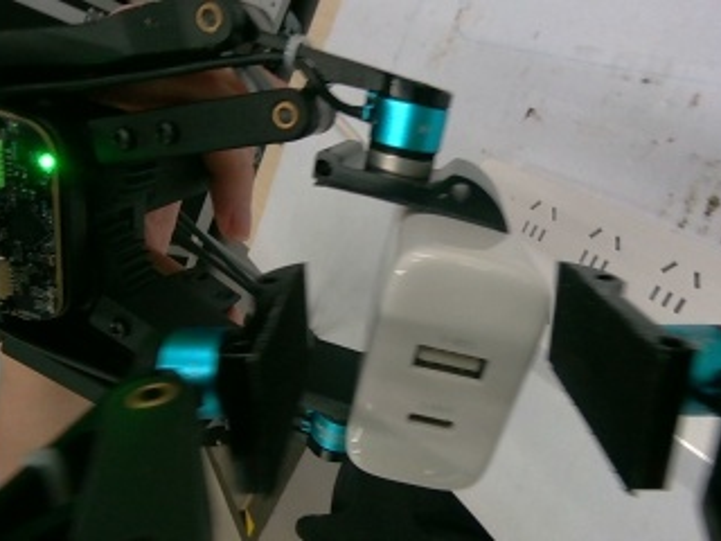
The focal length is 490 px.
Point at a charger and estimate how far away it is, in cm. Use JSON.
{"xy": [465, 298], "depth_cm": 6.6}
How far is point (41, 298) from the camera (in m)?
0.091
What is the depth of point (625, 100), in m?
0.294
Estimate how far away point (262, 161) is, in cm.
61.7
